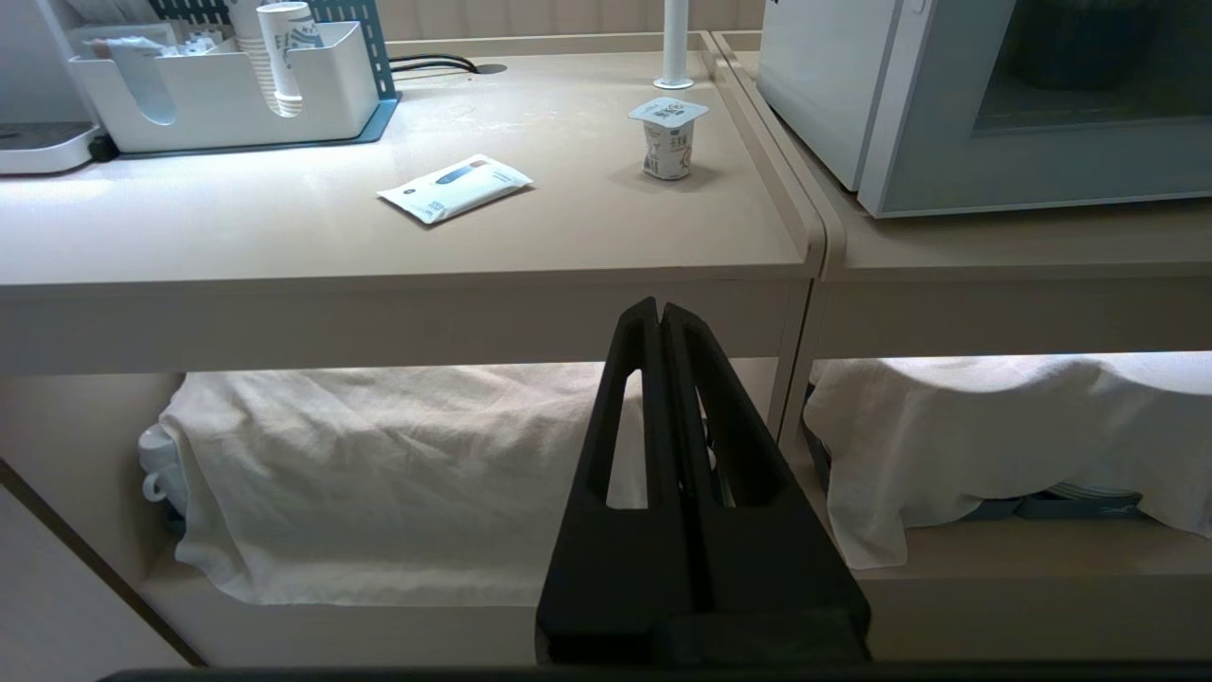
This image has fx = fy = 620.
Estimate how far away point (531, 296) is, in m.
0.507
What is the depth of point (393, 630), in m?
0.863
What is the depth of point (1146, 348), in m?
0.543
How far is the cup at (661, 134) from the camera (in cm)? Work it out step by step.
Physical span ≈ 7.5 cm
Endpoints: (649, 174), (673, 98)
Span in pixels = √((673 − 649)² + (174 − 98)²) = 80 px
Distance = focal length × physical span / span in pixels = 620 × 7.5 / 80 = 58.1 cm
